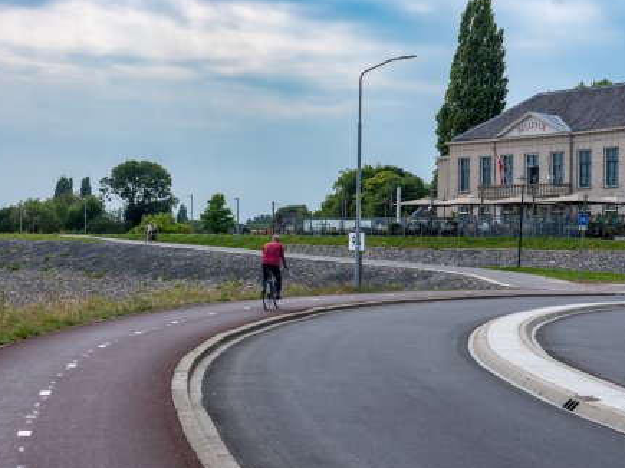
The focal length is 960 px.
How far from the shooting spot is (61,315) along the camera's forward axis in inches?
826

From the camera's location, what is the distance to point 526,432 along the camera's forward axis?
9.80m

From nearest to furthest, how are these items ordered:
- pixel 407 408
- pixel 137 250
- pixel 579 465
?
pixel 579 465 < pixel 407 408 < pixel 137 250

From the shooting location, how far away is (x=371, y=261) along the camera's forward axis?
57.8 metres

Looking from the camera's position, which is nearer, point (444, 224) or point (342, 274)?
point (342, 274)

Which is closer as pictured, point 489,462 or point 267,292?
point 489,462

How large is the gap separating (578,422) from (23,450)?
5790mm

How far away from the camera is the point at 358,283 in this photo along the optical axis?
37.5 meters

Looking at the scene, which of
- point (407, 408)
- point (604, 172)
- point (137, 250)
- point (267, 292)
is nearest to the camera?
point (407, 408)

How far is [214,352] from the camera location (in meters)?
16.6

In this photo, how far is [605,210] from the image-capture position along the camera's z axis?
6317 centimetres

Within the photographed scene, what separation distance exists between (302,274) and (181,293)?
27.1 metres

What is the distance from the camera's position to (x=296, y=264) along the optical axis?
5987cm

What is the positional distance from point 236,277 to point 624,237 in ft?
80.7

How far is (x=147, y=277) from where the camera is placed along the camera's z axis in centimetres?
6871

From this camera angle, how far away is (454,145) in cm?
7923

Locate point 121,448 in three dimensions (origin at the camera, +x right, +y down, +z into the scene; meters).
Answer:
(-1.68, 1.90, 8.62)

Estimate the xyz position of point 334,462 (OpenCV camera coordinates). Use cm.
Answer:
(19, 199, 836)

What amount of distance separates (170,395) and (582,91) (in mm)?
68404

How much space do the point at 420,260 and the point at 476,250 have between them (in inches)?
144

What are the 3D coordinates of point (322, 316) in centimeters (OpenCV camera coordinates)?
(26, 212, 2477)

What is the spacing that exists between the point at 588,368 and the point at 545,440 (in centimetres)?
599

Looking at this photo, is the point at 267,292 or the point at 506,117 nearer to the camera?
the point at 267,292
